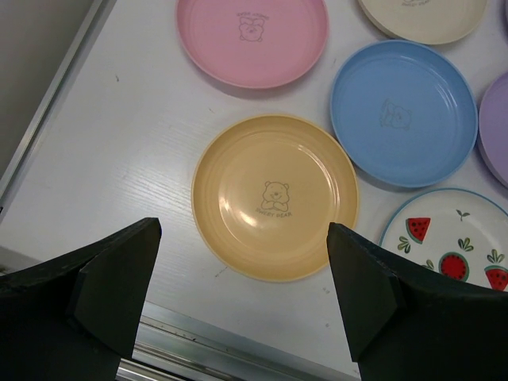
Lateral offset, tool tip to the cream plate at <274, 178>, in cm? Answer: Right 3.0 centimeters
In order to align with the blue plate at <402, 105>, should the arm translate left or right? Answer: Right
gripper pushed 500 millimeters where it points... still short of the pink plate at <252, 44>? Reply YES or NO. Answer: NO
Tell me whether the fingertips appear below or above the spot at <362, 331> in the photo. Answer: Above
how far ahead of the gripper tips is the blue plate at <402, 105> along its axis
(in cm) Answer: 28.0 centimeters
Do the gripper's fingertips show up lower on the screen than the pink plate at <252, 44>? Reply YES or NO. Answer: YES
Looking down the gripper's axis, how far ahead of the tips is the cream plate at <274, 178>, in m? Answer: 0.179 meters
